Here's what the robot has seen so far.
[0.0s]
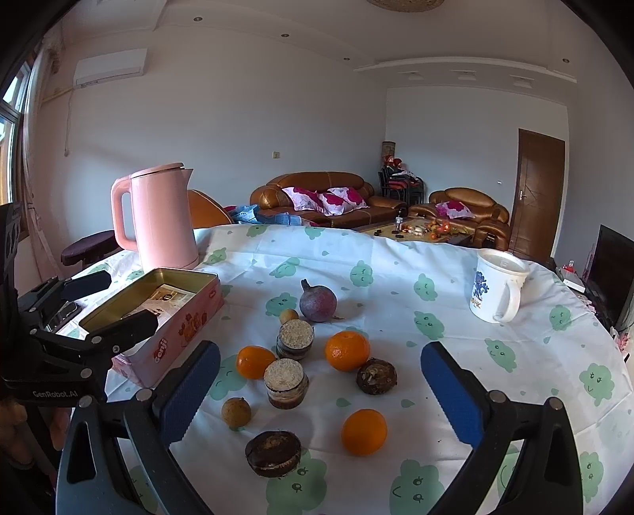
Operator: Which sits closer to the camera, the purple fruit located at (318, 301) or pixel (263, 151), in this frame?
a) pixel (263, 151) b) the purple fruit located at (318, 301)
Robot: b)
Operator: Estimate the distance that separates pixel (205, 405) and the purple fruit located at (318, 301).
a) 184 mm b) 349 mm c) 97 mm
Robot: a)
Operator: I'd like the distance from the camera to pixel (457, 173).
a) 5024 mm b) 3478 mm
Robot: b)
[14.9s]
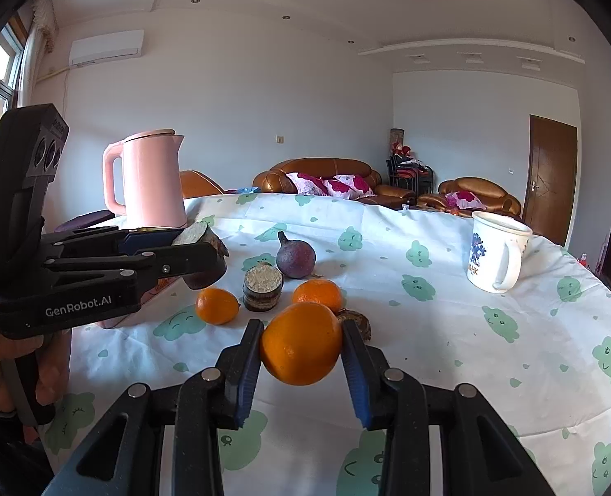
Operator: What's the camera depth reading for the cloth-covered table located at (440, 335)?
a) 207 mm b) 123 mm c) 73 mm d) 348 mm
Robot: a)
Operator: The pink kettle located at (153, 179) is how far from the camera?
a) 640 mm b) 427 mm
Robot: b)
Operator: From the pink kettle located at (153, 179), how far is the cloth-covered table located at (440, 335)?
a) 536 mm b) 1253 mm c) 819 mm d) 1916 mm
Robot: a)
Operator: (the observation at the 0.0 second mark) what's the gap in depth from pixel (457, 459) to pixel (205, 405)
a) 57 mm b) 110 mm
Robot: a)
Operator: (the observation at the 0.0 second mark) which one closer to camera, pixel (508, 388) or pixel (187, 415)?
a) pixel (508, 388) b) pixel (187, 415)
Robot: b)
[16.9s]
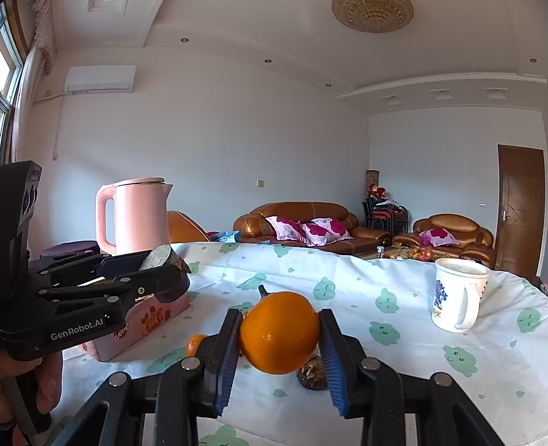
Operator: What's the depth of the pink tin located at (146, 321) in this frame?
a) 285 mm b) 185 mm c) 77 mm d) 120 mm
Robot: a)
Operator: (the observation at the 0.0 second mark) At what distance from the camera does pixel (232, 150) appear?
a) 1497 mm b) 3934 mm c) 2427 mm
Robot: c)
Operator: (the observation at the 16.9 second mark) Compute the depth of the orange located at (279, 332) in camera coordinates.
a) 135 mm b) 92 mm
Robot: b)
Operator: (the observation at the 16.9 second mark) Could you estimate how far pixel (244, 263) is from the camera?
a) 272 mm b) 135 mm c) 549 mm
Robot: c)
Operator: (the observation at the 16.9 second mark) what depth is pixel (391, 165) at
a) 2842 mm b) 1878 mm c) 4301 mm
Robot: c)
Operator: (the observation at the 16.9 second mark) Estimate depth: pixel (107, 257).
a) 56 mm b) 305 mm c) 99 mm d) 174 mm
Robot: d)
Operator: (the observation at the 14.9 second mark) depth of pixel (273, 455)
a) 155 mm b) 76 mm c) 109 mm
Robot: c)
